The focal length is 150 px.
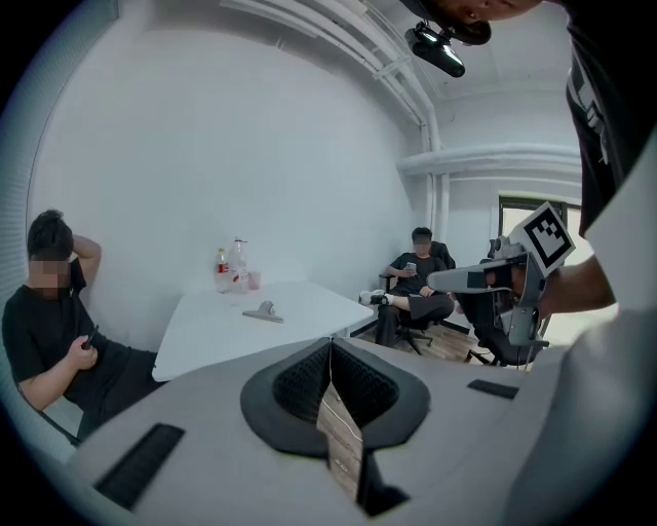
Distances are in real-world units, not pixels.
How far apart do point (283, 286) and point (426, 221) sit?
74.88 inches

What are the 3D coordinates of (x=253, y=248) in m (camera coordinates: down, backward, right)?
(-0.078, -0.858, -0.456)

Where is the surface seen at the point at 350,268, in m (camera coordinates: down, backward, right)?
(0.068, -1.429, 0.188)

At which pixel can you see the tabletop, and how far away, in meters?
(205, 335), 0.406 meters

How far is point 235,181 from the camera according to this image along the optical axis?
72.9cm

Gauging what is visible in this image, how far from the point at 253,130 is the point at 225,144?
0.638ft

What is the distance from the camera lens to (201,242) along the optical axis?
2.205ft

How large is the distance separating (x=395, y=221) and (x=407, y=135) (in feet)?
4.958

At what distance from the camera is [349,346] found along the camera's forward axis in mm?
95

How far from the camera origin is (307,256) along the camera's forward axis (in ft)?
3.641

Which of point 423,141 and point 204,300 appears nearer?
point 204,300

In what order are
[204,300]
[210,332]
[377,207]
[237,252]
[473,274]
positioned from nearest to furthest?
[473,274] → [210,332] → [204,300] → [237,252] → [377,207]

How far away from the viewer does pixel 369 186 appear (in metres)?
1.444

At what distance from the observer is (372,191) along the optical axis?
1480 millimetres

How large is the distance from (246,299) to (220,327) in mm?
249

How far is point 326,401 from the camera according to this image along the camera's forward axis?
34.39 inches

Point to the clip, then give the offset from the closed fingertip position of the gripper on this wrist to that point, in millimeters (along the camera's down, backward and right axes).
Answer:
(266, 310), offset (146, -473, -265)

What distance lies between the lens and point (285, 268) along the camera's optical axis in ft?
3.340

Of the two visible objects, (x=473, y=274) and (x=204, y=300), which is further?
(x=204, y=300)
